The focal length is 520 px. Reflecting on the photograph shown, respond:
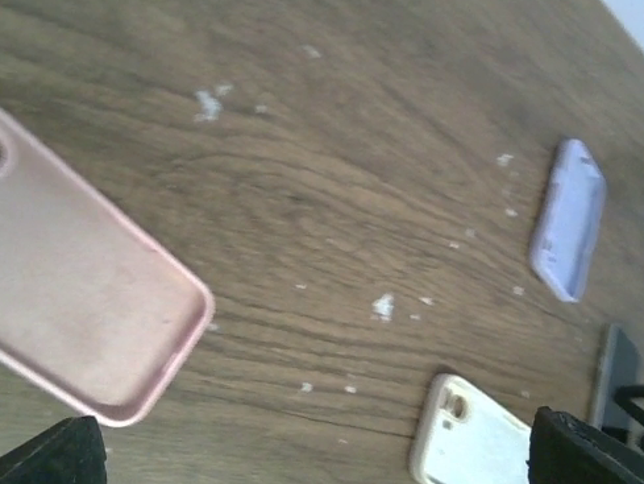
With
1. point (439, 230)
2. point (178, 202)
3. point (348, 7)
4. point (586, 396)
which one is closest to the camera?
point (178, 202)

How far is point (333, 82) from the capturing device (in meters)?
0.34

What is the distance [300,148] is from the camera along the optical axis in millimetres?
310

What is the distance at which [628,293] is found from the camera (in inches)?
22.59

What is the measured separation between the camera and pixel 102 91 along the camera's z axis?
24.1cm

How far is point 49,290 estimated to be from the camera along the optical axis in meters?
0.21

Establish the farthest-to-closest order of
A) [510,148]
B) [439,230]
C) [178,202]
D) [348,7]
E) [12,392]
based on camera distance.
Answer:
1. [510,148]
2. [439,230]
3. [348,7]
4. [178,202]
5. [12,392]

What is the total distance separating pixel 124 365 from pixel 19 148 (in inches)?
4.07

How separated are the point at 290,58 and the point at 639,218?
50.6 centimetres

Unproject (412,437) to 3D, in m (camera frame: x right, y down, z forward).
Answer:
(0.060, 0.129, 0.339)

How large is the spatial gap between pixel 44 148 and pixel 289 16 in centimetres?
17.4

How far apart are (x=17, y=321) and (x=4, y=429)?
43mm

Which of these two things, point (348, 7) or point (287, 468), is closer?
point (287, 468)

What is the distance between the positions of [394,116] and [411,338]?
0.15 metres

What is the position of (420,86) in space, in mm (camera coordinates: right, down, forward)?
(74, -116, 389)

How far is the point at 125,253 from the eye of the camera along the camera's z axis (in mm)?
234

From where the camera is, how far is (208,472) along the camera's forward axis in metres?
0.25

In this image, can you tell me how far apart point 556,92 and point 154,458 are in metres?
0.49

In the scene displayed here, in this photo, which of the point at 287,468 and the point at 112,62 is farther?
the point at 287,468

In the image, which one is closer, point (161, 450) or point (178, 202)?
point (161, 450)

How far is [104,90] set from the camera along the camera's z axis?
24.2cm

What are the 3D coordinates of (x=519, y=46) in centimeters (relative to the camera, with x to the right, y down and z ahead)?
(18.5, -18.2, 48.8)

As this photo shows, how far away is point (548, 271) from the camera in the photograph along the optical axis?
45.0cm
